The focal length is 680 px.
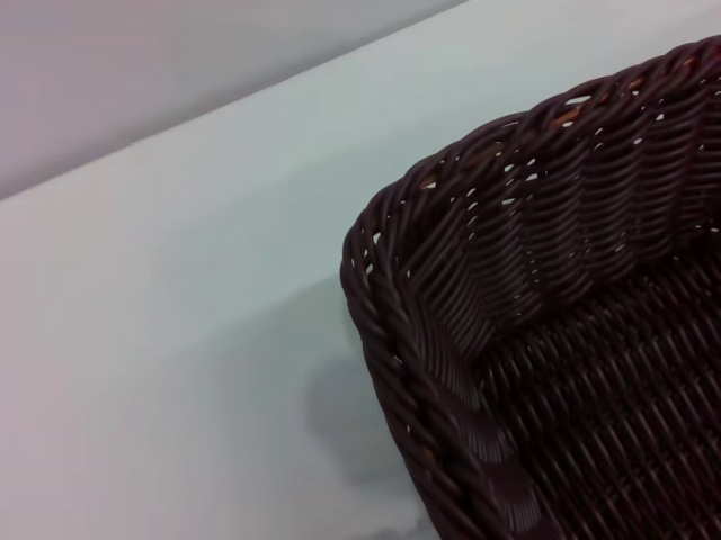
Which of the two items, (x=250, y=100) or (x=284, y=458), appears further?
(x=250, y=100)

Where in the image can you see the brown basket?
[542,224]

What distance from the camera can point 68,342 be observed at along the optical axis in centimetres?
34.4

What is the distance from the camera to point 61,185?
1.304 feet

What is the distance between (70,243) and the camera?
37.4 cm

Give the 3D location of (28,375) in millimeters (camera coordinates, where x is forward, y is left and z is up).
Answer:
(339, 158, -50)

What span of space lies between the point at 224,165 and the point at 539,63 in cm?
18.2

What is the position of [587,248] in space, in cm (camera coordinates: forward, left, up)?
(30.8, -10.5, 1.1)

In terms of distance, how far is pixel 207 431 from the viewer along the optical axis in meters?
0.310

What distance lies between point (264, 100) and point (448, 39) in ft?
0.372

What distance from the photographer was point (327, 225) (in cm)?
35.4

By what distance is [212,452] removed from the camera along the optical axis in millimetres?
305

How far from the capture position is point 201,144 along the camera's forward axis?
1.299 ft

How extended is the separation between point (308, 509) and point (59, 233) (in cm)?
20.8

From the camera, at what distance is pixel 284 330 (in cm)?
32.9

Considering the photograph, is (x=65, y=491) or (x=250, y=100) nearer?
(x=65, y=491)

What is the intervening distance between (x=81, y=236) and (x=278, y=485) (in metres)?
0.180
